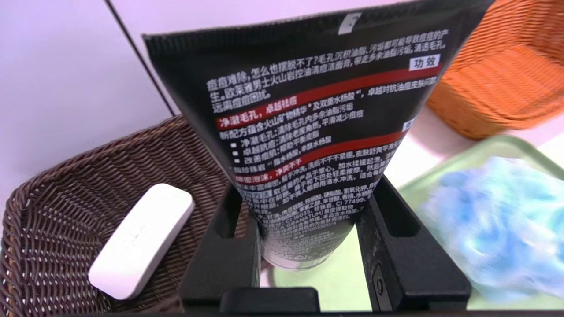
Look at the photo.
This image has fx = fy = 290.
<question>will need to grip the white bar, how wide is it</question>
<answer>roughly 6.3 cm</answer>
<question>how far the black tube at column 308, row 132 from the white bar at column 141, row 239</question>
<answer>roughly 29.3 cm</answer>
<question>Of the white bar and the black tube, which is a longer way from the camera?</question>
<answer>the white bar</answer>
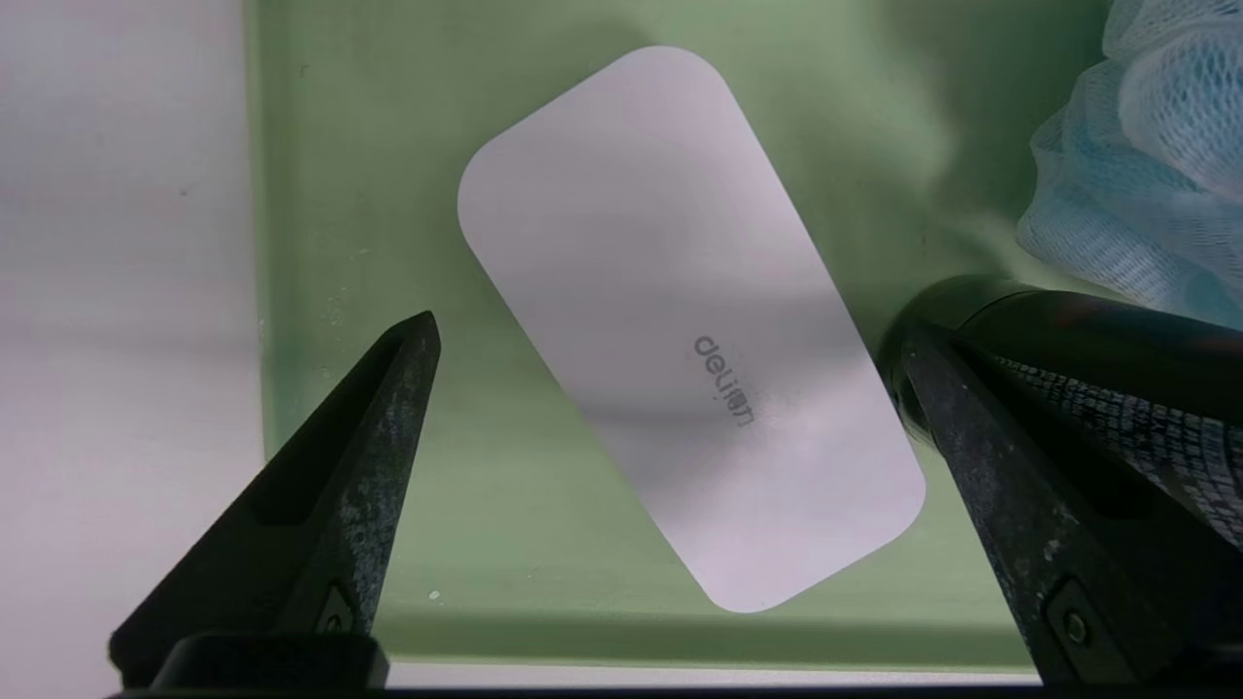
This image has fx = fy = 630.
<question>will need to grip the white case, how wide is it</question>
<answer>roughly 6.0 cm</answer>
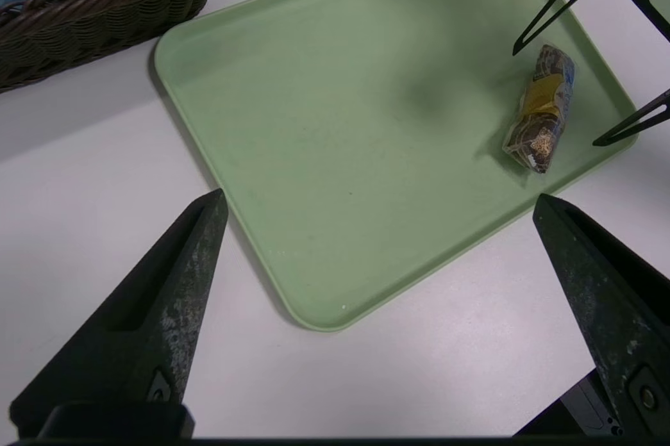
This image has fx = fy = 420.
<question>will need to grip the chocolate pack, how wide is it</question>
<answer>roughly 4.2 cm</answer>
